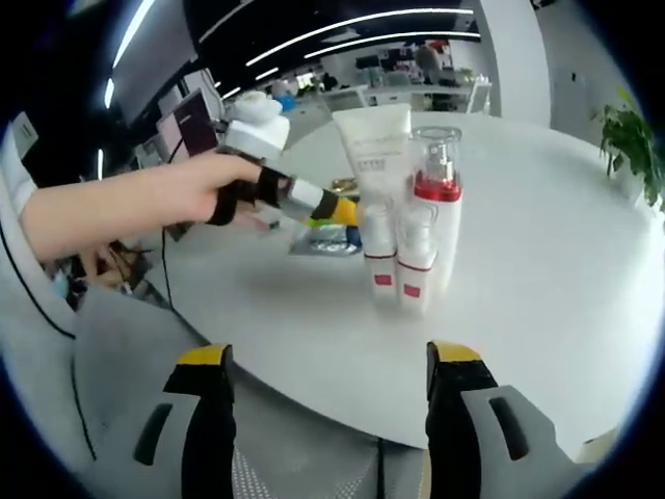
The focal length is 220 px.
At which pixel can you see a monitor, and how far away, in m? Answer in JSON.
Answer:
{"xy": [196, 110], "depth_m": 0.512}

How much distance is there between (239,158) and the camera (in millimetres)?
191

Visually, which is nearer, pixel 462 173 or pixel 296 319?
pixel 296 319

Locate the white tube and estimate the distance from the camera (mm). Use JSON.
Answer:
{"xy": [373, 156], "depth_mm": 160}

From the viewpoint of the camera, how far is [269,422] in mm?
165

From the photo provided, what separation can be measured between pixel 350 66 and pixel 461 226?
16.454 ft

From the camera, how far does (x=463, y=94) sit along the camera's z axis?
63.27 inches

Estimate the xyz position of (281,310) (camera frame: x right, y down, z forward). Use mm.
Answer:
(-61, 76, 266)

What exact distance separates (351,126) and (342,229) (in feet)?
0.67

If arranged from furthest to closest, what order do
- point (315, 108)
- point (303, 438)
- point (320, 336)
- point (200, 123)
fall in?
1. point (315, 108)
2. point (200, 123)
3. point (320, 336)
4. point (303, 438)

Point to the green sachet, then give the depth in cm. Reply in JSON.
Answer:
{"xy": [330, 241], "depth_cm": 33.0}

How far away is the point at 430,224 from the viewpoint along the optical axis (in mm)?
135

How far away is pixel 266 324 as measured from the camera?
25.5 cm

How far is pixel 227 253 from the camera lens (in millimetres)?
401

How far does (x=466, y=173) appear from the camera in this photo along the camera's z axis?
0.38 m

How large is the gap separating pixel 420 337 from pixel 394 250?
3.83 inches

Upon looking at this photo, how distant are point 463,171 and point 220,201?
45.0 centimetres

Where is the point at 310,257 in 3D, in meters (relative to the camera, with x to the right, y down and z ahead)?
(-0.028, 0.011, 0.323)

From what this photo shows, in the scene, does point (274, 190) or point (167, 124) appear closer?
point (274, 190)

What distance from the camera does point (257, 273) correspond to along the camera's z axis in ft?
1.08
